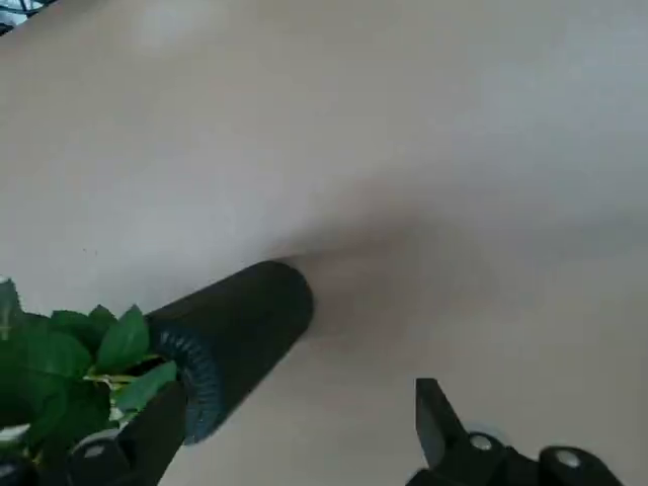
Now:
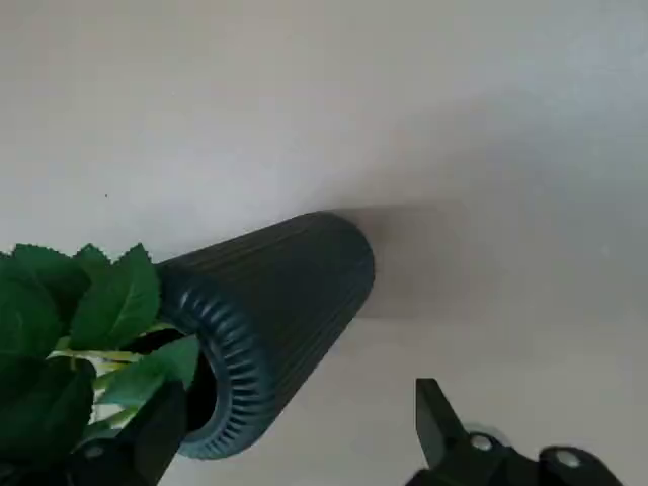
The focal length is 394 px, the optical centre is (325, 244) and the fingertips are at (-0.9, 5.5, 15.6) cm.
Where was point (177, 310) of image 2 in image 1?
[160, 345]
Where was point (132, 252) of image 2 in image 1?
[130, 311]
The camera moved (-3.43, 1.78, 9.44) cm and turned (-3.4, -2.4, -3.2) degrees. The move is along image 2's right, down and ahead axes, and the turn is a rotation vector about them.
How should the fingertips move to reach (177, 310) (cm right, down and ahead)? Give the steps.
Same point in image 1: (160, 345)
Lens distortion: small
Without the rotation = (160, 345) rotated by (3.4, 2.4, 3.2) degrees = (176, 310)
Disparity in x = 176 − 177 = -1 px, too small to triangulate
Depth ≈ 15.1 cm
Right of the camera = (x − centre x) × depth / focal length = (177 − 325) × 15.1 / 394 = -5.7 cm
Down from the camera = (y − centre y) × depth / focal length = (310 − 244) × 15.1 / 394 = 2.5 cm
From the fingertips = (right, down, depth) − fingertips = (-5.7, 2.5, 15.1) − (-0.9, 5.5, 15.6) = (-4.8, -3.0, -0.5) cm
Between the fingers? no
